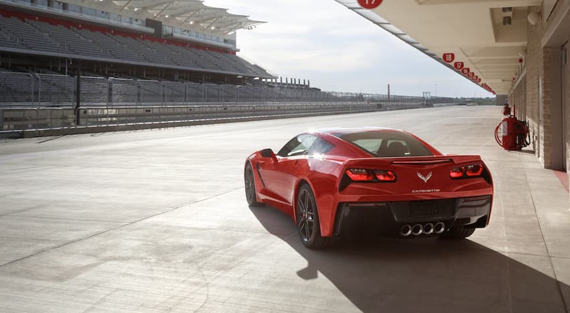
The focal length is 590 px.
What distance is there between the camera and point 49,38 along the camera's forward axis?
56.7m

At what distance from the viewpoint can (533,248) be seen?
19.1 ft

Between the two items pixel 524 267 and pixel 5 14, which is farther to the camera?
pixel 5 14

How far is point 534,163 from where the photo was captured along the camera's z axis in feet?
46.1

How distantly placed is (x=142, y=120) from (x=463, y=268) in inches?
1282

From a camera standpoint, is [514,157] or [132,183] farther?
[514,157]

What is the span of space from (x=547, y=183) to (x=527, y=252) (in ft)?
17.7

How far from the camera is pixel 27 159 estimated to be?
613 inches

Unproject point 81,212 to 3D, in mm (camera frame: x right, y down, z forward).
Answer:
(-2714, 750, 7927)

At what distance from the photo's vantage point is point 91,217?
761cm

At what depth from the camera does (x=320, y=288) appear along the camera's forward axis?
4.62 meters

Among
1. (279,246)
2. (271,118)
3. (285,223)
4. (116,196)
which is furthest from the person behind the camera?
(271,118)

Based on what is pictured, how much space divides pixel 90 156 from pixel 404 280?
44.0ft

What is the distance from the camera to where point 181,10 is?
253ft

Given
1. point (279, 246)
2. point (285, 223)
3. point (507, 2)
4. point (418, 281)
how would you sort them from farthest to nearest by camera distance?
point (507, 2)
point (285, 223)
point (279, 246)
point (418, 281)

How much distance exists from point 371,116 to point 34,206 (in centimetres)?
4397

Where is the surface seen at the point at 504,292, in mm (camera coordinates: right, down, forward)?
(1666, 1034, 4409)

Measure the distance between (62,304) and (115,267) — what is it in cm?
98

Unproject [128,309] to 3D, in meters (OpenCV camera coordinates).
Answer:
(-1.11, 1.08, 4.18)

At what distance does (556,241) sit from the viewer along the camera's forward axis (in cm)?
607

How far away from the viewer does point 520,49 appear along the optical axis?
26.1m

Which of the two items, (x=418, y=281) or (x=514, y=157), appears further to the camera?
(x=514, y=157)

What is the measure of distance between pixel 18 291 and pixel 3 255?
1.29 metres
